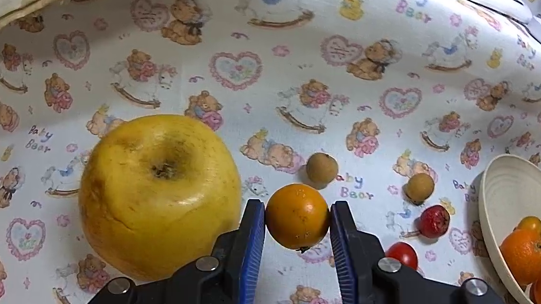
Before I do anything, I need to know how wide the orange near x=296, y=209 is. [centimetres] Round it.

3

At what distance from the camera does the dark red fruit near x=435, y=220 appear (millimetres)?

198

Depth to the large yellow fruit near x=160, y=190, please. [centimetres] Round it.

11

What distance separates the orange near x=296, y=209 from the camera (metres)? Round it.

0.12

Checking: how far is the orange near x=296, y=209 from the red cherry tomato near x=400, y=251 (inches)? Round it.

4

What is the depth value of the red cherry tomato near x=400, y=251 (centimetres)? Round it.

18

